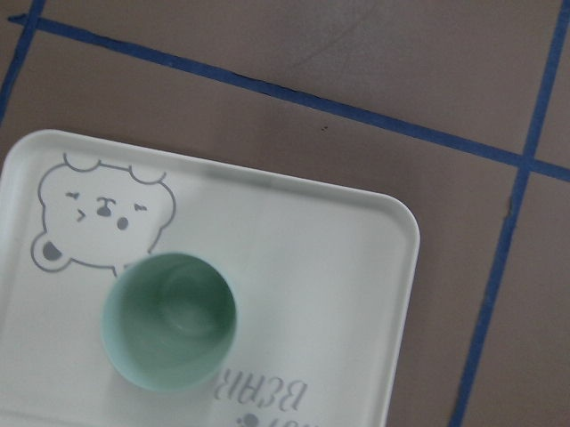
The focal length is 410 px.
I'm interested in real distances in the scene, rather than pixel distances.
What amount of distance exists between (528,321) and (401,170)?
15.3 centimetres

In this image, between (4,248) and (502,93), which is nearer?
(4,248)

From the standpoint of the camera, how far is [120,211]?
12.12 inches

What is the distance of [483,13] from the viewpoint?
0.327 m

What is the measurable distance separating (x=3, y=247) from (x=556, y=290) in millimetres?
419

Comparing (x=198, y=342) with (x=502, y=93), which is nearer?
(x=198, y=342)

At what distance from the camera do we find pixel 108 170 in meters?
0.309

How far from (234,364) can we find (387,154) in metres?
0.197

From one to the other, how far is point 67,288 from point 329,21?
284 millimetres

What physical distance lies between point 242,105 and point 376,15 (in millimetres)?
127

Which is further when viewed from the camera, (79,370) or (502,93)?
(502,93)

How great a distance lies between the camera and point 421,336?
31.3 cm

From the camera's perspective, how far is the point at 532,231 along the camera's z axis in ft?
1.049

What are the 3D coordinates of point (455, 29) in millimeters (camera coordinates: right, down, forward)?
(134, -145, 326)

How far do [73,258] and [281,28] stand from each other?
236mm

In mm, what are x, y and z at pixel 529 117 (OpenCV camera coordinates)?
(192, -75, 324)

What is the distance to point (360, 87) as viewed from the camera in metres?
0.321

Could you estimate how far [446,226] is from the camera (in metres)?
0.318

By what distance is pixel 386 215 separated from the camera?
12.34 inches

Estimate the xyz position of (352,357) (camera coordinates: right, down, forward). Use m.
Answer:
(0.050, 0.109, 0.309)

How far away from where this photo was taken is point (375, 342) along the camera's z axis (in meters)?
0.310
